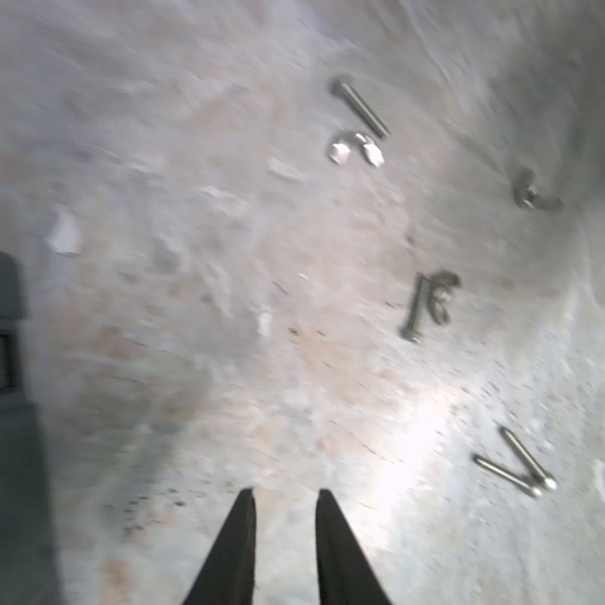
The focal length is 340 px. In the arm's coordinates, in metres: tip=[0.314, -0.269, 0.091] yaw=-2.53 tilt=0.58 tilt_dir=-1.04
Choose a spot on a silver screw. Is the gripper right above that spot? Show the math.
Silver screw: at (491, 467)
Going straight down, the gripper lands at: (278, 424)
Gap right in the image ≈ 0.118 m
Gap up in the image ≈ -0.024 m
Image right, in the arm's axes = (cos(yaw), sin(yaw)) = (cos(-2.53), sin(-2.53)) = (-0.819, -0.574)
Image up, in the arm's axes = (-sin(yaw), cos(yaw)) = (0.574, -0.819)
Move = gap right × image right + gap up × image up = 0.118 × (-0.819, -0.574) + (-0.024) × (0.574, -0.819) = (-0.110, -0.048) m
Goal = tip + move = (0.314, -0.269) + (-0.110, -0.048) = (0.204, -0.317) m
Length of the move = √((-0.110)² + (-0.048)²) = 0.120 m
Lined up (within 0.02 m)? 0.120 ≥ 0.02, so no
